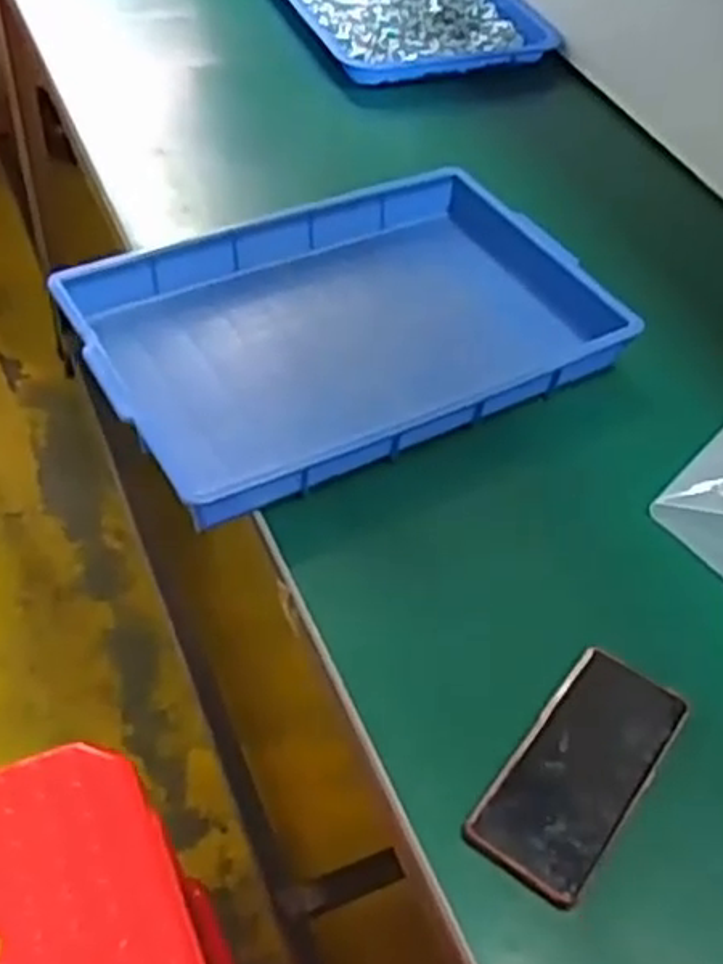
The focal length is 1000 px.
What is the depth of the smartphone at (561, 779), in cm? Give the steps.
Opposite edges: (637, 671), (513, 875)
Actual size parallel to the image plane ~ 14.6 cm
Size in pixels = sqrt((637 - 513)**2 + (875 - 671)**2) = 239 px
Depth = focal length * actual size / size in pixels = 1000 * 14.6 / 239 = 61.1 cm
